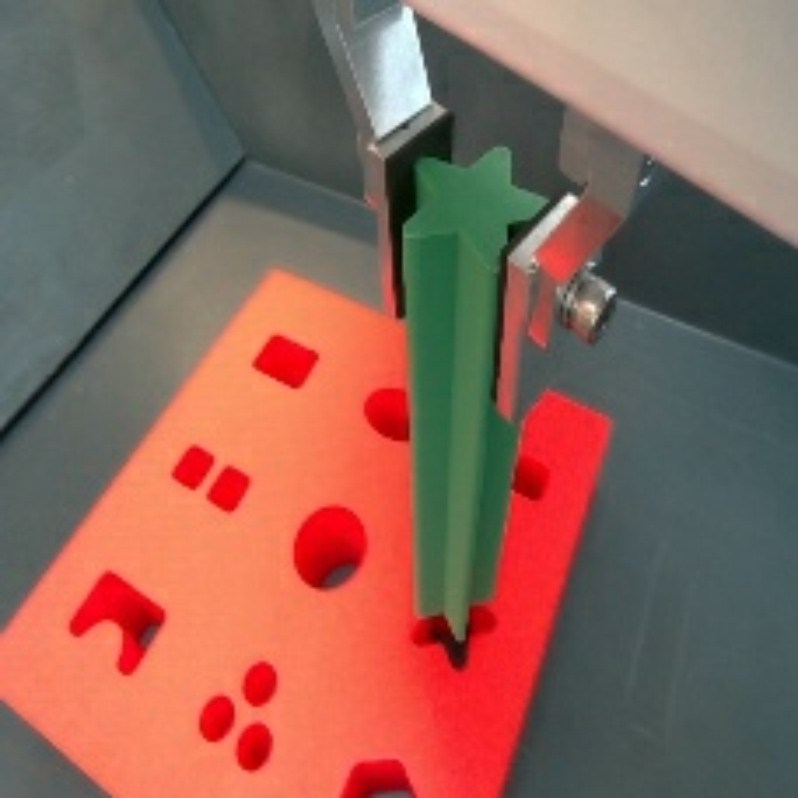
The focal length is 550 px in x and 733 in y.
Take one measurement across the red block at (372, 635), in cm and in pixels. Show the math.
Real size ≈ 22.7 cm
Edges: (95, 509), (528, 706)
Apparent size = √((528 − 95)² + (706 − 509)²) = 476 px
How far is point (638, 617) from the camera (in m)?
0.30
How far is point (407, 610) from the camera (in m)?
0.25
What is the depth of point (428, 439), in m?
0.16
